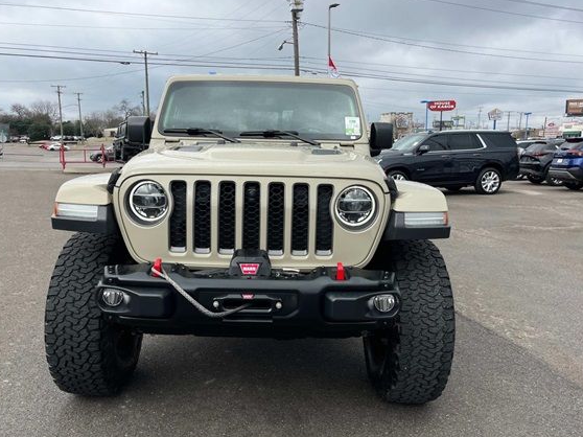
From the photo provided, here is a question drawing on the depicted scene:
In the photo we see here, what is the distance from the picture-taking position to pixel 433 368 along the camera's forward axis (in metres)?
2.78

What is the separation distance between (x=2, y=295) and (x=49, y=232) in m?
3.52

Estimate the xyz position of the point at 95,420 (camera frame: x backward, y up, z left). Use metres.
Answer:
(-2.81, -1.10, 1.07)

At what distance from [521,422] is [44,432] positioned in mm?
2575

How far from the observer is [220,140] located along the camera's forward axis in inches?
145

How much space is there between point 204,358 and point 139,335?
501 millimetres

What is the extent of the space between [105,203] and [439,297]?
1.80 meters

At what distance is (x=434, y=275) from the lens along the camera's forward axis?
2843mm

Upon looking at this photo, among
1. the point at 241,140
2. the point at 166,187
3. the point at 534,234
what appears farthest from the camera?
the point at 534,234

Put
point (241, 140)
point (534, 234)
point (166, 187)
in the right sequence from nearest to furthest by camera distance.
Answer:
point (166, 187) → point (241, 140) → point (534, 234)

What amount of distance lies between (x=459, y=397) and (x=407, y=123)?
227 feet

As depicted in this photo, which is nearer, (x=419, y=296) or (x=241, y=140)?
(x=419, y=296)

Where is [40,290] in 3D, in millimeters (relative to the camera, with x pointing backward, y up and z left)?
(-5093, -707, 2485)

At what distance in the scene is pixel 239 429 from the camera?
2773 mm

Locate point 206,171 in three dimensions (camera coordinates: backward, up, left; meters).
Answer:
(-2.60, 0.23, 0.42)

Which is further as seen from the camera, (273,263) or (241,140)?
(241,140)

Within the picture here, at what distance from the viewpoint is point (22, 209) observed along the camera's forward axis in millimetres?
10592

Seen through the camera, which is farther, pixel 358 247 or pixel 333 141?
pixel 333 141

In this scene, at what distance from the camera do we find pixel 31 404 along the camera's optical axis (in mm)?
2947

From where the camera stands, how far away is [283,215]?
8.70 ft

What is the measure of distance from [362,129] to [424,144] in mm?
10591

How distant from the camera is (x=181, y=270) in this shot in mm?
2530

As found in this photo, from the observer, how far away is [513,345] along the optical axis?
4054 millimetres
